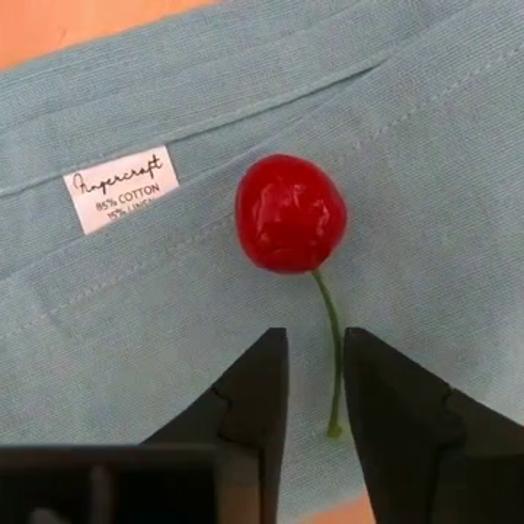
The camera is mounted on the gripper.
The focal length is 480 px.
Which way should the gripper drift, right or left, to bump into the folded teal cloth @ x=514, y=191? -> right
Which half of the photo could you skip when looking for the part of the folded teal cloth @ x=514, y=191, left or right? -> left
